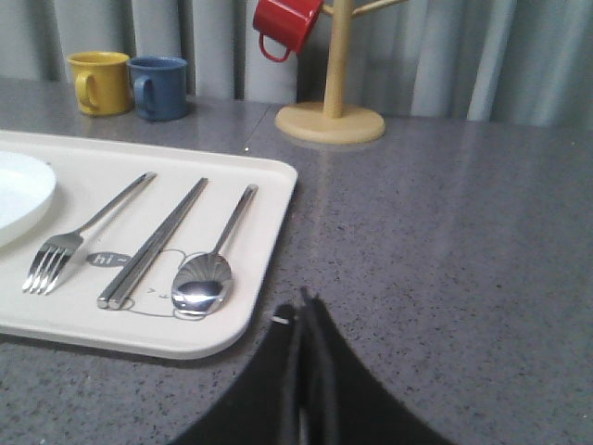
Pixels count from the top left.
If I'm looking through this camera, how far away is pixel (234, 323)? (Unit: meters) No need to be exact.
Roughly 0.27 m
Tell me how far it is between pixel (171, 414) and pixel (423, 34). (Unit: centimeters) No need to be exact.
Roughly 60 cm
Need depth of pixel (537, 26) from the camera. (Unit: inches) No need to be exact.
Roughly 25 in
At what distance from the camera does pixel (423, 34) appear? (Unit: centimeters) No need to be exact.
Roughly 65 cm
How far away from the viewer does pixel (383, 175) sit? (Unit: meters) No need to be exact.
Roughly 0.49 m
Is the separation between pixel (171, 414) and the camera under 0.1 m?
No
